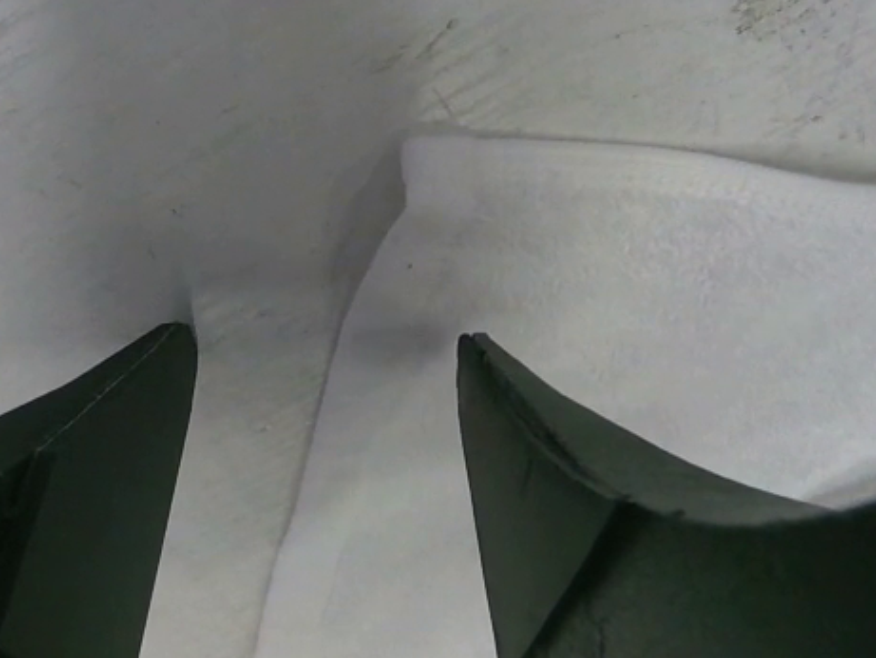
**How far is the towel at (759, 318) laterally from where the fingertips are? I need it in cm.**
9.9 cm to the right

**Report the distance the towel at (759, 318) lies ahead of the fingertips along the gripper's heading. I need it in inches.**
0.7 in

